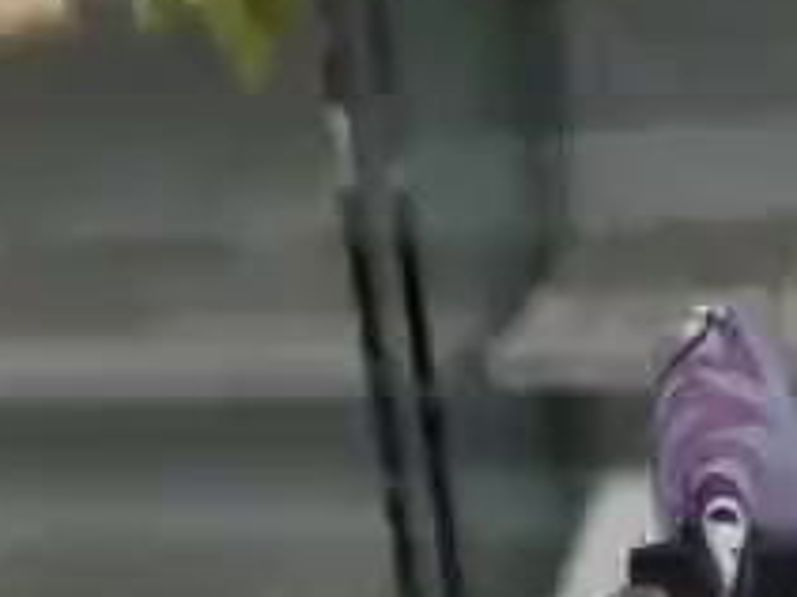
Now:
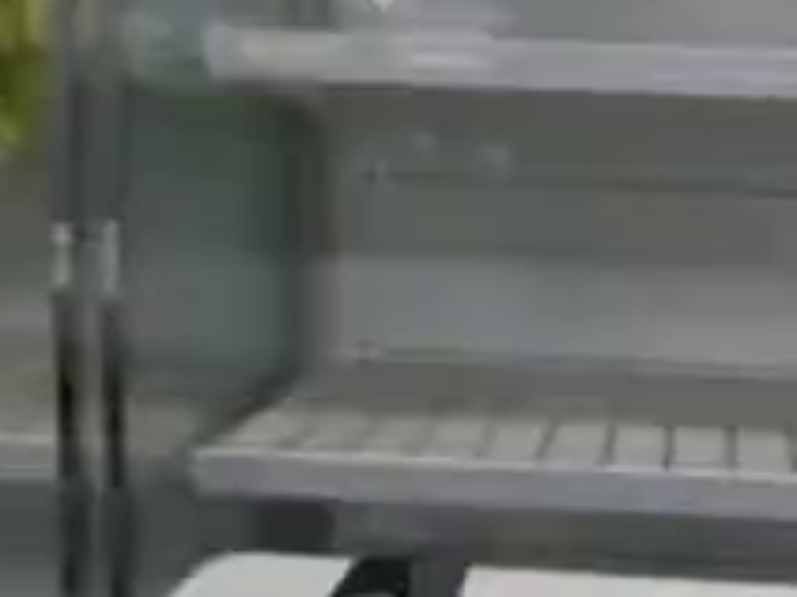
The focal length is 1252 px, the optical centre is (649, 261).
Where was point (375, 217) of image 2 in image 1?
[620, 81]
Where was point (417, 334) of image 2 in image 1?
[669, 200]
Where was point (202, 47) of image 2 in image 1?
out of view
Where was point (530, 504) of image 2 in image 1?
out of view
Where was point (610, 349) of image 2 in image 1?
out of view
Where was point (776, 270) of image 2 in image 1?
out of view
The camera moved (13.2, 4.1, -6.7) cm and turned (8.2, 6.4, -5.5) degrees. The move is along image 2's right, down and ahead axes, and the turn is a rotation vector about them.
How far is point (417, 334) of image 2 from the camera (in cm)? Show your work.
Same point in image 1: (669, 200)
Lens distortion: small
Corrected for the turn = (669, 200) rotated by (-8.2, -6.4, 5.5) degrees = (526, 375)
Disparity in x = 526 − 417 = 109 px
Pixels from centre = 526 − 649 = -123 px
Depth = (focal length × move right − pixels from centre × move ahead) / disparity = (1252 × 13.2 − (-123) × (-6.7)) / 109 = (16526.4 − 824.1) / 109 = 15702.3 / 109 = 144.1 cm
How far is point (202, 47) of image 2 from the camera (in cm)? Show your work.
Same point in image 1: out of view, so can't triangulate
Estimated depth ≈ 110.7 cm
